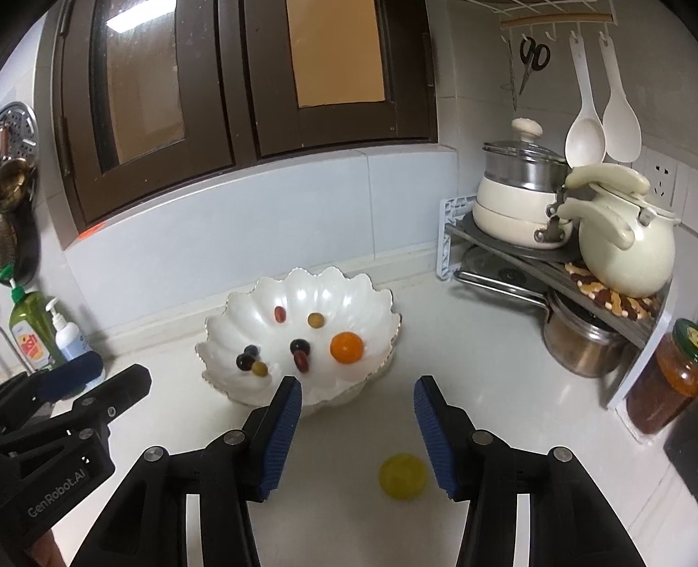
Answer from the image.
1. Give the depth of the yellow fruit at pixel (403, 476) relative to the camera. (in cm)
21.1 centimetres, roughly.
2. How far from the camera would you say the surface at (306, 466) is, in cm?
Estimated at 26.6 centimetres.
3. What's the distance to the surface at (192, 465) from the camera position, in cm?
Roughly 6.0 centimetres.
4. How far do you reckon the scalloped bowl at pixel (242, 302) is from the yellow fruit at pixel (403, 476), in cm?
Best guess: 36.0 centimetres.
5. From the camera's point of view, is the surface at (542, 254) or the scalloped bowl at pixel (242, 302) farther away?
The scalloped bowl at pixel (242, 302), I'd say.
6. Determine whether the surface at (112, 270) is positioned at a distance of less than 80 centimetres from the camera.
Yep.
